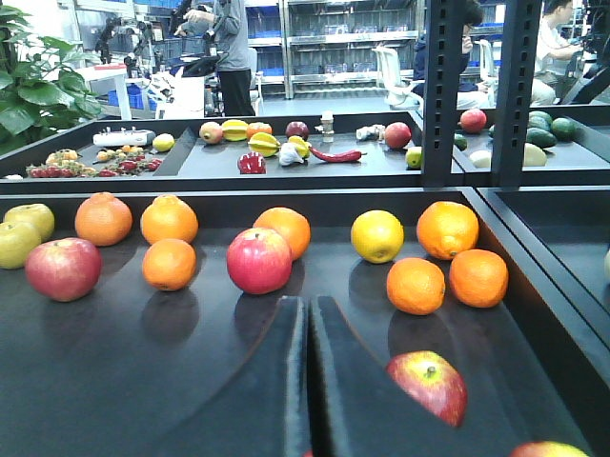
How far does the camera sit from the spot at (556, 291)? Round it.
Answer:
54 centimeters
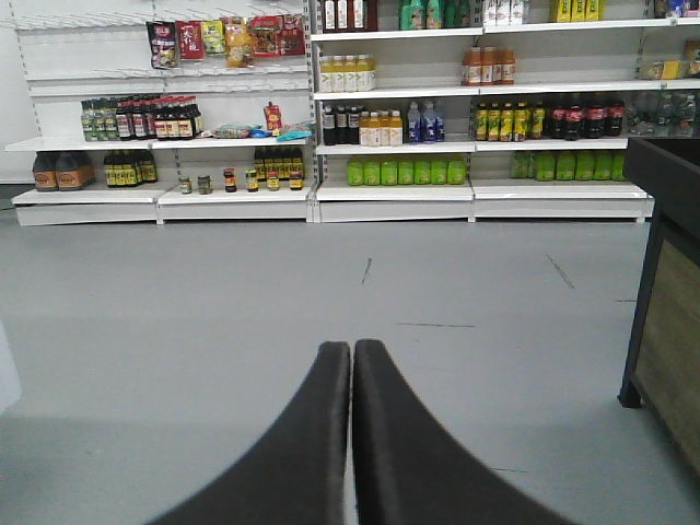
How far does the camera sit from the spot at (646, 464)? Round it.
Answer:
134 centimeters
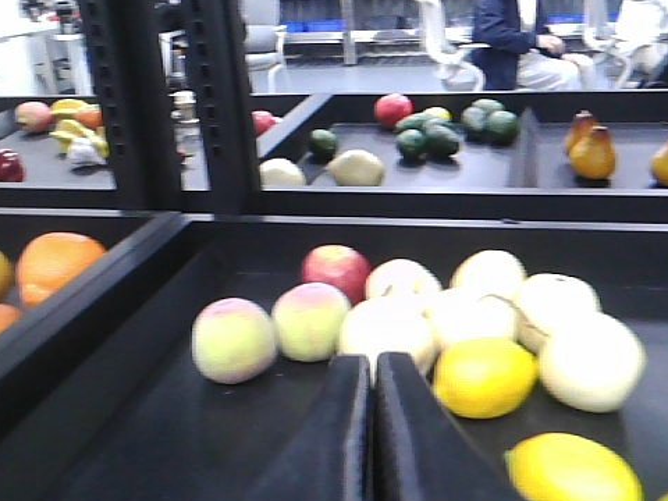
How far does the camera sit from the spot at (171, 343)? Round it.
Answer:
74 centimeters
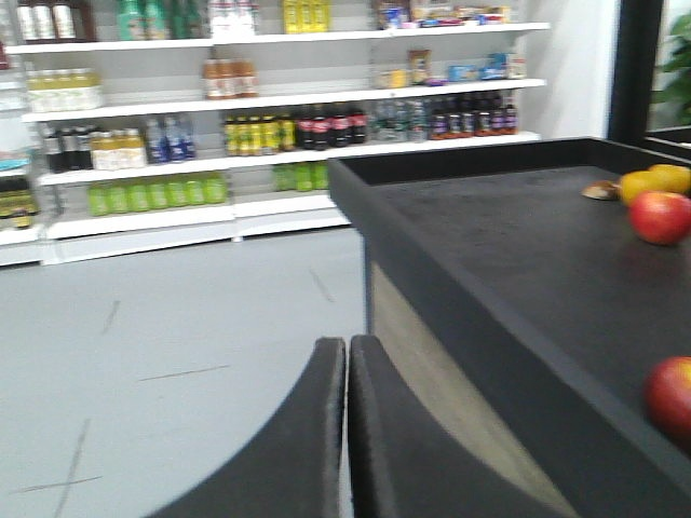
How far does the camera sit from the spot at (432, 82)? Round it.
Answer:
303 centimeters
